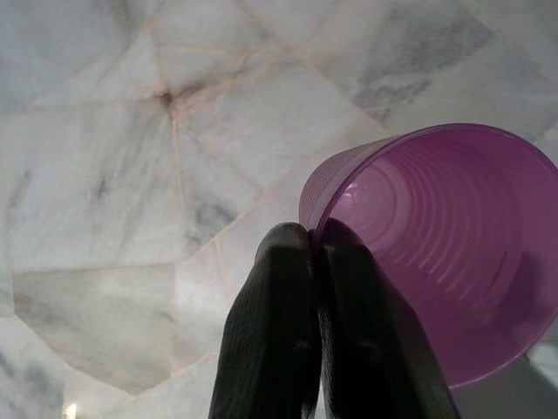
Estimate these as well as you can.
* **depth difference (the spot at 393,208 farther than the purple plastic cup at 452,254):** 0.028 m
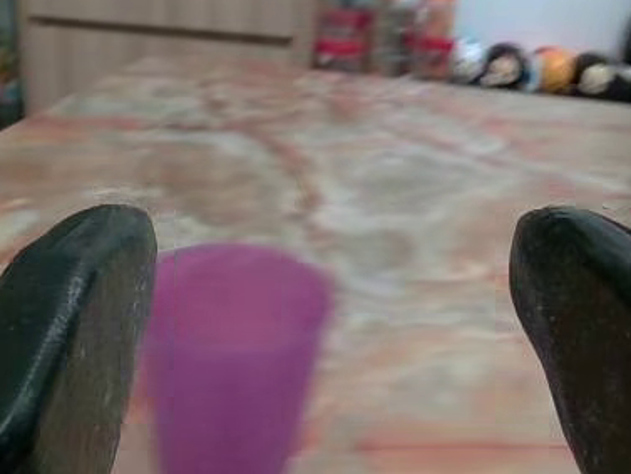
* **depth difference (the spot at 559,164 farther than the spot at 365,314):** 0.292 m
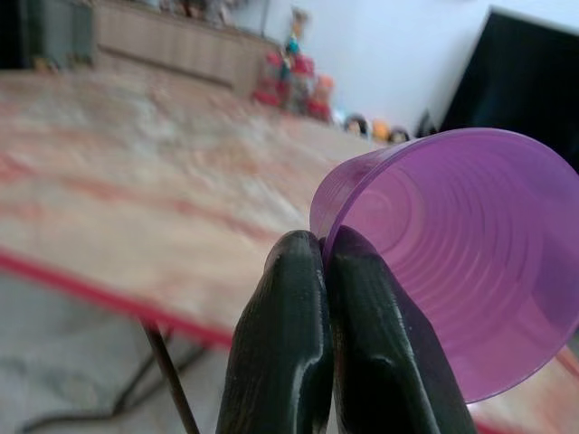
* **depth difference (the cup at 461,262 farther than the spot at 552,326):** 0.032 m
